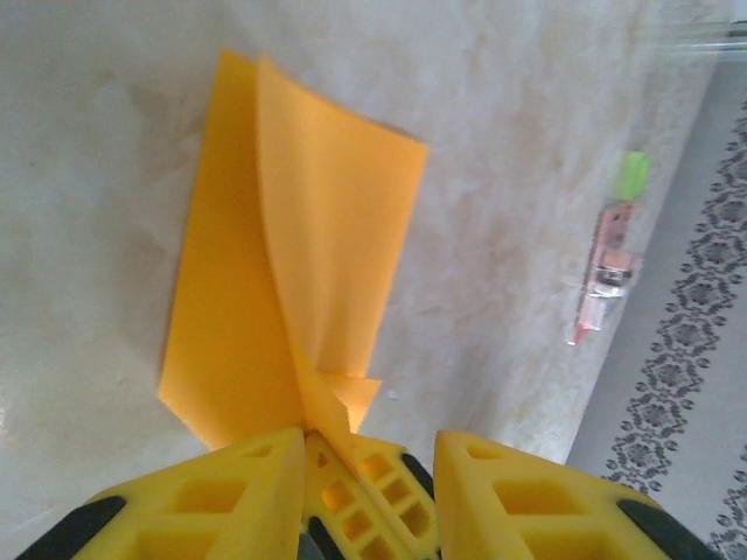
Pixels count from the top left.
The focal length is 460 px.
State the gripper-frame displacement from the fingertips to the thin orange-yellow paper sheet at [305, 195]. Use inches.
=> left by 0.9, up by 1.2 and forward by 3.2
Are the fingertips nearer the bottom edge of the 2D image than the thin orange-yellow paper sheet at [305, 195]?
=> yes
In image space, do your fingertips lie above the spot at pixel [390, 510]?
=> yes
